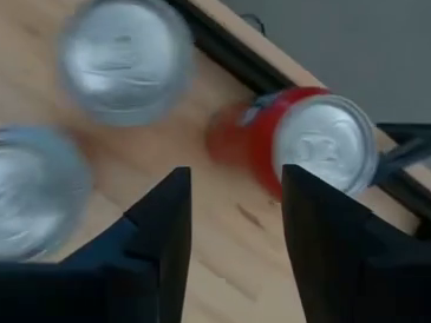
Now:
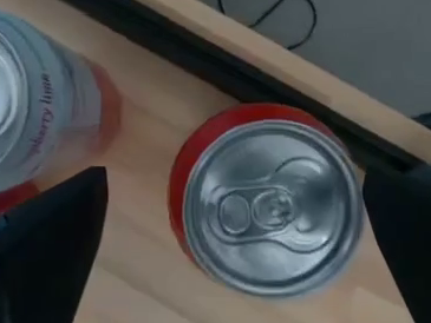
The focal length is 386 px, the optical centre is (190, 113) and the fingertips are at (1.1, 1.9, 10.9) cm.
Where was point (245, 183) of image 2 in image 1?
[308, 133]
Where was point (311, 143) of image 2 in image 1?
[347, 111]
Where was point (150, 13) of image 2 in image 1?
[206, 19]
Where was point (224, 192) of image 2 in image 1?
[297, 136]
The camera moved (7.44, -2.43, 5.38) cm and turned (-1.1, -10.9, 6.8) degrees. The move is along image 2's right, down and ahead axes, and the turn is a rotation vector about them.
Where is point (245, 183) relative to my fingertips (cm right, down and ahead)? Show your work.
Match in image 1: (308, 133)
Lens distortion: small
With the camera's turn undone = (308, 133) rotated by (1.1, 10.9, -6.8) degrees = (395, 107)
Disparity in x = 395 - 245 = 150 px
Pixels from centre = 395 - 190 = 205 px
Depth = (focal length * move right - pixels from centre * move ahead) / disparity = (386 * 7.44 - 205 * 5.38) / 150 = (2871.84 - 1102.9) / 150 = 1768.94 / 150 = 11.8 cm
Right of the camera = (x - centre x) * depth / focal length = (245 - 190) * 11.8 / 386 = 1.7 cm
Down from the camera = (y - centre y) * depth / focal length = (183 - 113) * 11.8 / 386 = 2.1 cm
From the fingertips = (right, down, depth) - fingertips = (1.7, 2.1, 11.8) - (1.1, 1.9, 10.9) = (0.6, 0.2, 0.9) cm
Is that point where the fingertips would close? maybe
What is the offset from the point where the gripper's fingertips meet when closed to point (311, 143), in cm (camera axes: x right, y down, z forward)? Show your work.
Match in image 1: (347, 111)
Lens distortion: small
With the camera's turn undone = (347, 111) rotated by (1.1, 10.9, -6.8) degrees = (439, 78)
Disparity in x = 439 - 311 = 128 px
Pixels from centre = 439 - 190 = 249 px
Depth = (focal length * move right - pixels from centre * move ahead) / disparity = (386 * 7.44 - 249 * 5.38) / 128 = (2871.84 - 1339.62) / 128 = 1532.22 / 128 = 12.0 cm
Right of the camera = (x - centre x) * depth / focal length = (311 - 190) * 12.0 / 386 = 3.8 cm
Down from the camera = (y - centre y) * depth / focal length = (143 - 113) * 12.0 / 386 = 0.9 cm
From the fingertips = (right, down, depth) - fingertips = (3.8, 0.9, 12.0) - (1.1, 1.9, 10.9) = (2.7, -1.0, 1.1) cm
Is that point where the fingertips would close? maybe
